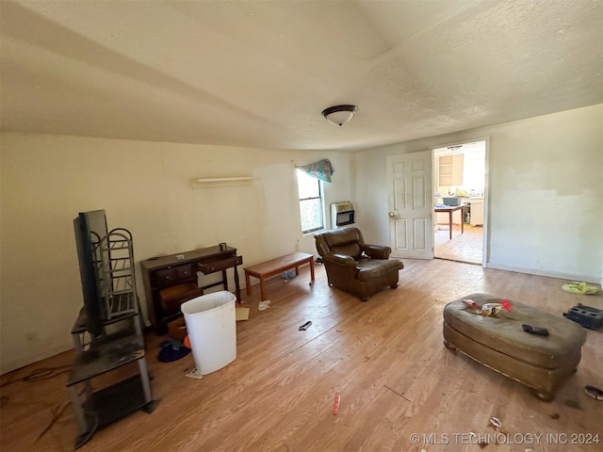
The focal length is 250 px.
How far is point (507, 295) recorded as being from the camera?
316cm

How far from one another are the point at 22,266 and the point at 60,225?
1.59 feet

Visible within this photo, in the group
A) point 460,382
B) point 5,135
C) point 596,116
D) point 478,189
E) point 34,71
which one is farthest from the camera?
point 478,189

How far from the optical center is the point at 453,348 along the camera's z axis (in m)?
2.23

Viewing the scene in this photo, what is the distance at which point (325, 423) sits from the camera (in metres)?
1.63

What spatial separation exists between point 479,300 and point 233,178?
11.1ft

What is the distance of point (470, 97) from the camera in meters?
2.37

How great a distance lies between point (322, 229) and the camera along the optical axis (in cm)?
539

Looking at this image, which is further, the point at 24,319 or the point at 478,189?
the point at 478,189

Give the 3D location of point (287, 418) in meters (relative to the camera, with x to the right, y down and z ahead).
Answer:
(-0.09, 1.32, 1.69)

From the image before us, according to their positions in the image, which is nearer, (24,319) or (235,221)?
(24,319)

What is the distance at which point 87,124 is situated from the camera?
2.29 metres

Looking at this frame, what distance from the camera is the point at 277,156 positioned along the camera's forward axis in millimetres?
4418

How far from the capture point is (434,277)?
3.92m

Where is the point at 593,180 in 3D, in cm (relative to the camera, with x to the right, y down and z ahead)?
(375, -59, 317)

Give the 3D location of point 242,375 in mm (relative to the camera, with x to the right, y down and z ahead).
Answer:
(-506, 1283, 2119)

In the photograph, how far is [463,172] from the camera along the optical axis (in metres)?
7.80

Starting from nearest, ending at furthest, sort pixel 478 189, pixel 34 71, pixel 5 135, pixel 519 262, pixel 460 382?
pixel 34 71 < pixel 460 382 < pixel 5 135 < pixel 519 262 < pixel 478 189

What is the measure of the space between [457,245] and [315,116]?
4804mm

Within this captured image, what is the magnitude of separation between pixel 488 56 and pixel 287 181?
3334 mm

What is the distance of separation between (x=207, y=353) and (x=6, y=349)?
2030 millimetres

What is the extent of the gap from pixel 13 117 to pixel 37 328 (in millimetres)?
2008
